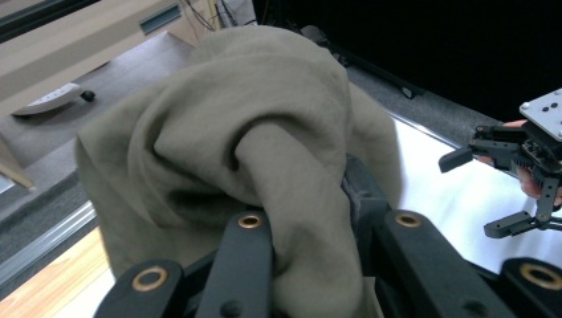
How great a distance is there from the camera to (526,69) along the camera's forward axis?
970 mm

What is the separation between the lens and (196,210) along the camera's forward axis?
0.316 ft

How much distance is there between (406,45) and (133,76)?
1.47m

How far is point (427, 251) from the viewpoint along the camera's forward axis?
2.46 inches

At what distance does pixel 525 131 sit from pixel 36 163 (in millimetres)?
1739

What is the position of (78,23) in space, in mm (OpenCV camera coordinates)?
(-783, -528, 1109)

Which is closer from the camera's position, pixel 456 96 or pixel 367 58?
pixel 456 96

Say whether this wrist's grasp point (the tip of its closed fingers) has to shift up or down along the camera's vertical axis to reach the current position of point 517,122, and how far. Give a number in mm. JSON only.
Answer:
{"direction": "up", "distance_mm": 48}

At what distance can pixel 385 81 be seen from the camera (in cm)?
150.6

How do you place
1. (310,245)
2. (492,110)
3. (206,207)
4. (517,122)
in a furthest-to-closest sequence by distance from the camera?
(492,110)
(517,122)
(206,207)
(310,245)

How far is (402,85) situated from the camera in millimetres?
1384

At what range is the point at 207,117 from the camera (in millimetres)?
80

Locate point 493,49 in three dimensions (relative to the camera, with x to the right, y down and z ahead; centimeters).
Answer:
(75.1, -38.2, 99.8)

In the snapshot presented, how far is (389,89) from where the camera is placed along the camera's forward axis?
1.47 metres

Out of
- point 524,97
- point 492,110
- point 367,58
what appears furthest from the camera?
point 367,58

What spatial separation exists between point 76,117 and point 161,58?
58.2 cm

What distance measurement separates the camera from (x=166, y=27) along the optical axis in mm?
1372

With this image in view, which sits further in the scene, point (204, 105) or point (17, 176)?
point (17, 176)

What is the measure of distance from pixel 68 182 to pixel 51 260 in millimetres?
357

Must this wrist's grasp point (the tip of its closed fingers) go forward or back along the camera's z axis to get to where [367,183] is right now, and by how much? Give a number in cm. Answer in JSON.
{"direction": "back", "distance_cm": 2.7}

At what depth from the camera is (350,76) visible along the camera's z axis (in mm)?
1554

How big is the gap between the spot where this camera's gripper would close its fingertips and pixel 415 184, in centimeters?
43.1

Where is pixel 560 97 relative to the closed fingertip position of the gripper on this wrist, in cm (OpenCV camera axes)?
(25.1, -6.4, 15.4)

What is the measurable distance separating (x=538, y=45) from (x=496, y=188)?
754 millimetres

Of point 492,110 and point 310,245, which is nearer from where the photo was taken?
point 310,245

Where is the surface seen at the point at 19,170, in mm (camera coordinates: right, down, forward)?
(-1142, 52, 1248)

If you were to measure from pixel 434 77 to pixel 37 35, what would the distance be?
156.9 cm
